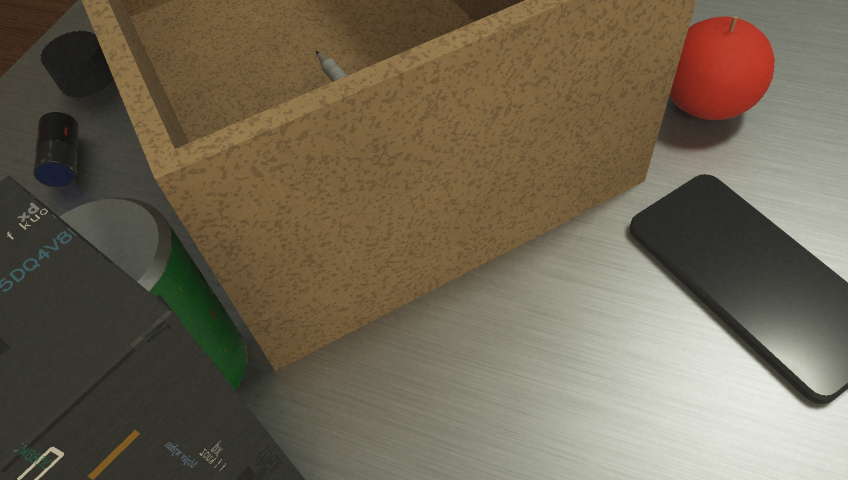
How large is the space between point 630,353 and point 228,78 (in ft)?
1.176

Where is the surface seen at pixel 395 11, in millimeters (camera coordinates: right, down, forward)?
(-23, -187, 562)

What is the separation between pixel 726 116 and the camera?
44.7cm

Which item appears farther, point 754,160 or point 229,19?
point 229,19

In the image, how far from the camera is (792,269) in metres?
0.391

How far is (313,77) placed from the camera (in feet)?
1.720

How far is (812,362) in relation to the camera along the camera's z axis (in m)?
0.359

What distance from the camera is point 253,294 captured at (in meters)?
0.329

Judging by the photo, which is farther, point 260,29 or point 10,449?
point 260,29

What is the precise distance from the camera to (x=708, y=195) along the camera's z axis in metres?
0.425

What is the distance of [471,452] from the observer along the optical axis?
0.355 m

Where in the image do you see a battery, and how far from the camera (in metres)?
(56, 150), 0.471 metres

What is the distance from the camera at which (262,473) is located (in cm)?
25.4

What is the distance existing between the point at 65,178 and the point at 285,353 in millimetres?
224

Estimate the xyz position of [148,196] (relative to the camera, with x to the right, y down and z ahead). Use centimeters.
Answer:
(-19.0, -3.0, 47.3)

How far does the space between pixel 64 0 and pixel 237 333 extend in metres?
2.037

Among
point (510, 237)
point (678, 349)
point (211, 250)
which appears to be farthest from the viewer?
point (510, 237)

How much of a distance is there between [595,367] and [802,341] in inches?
4.31
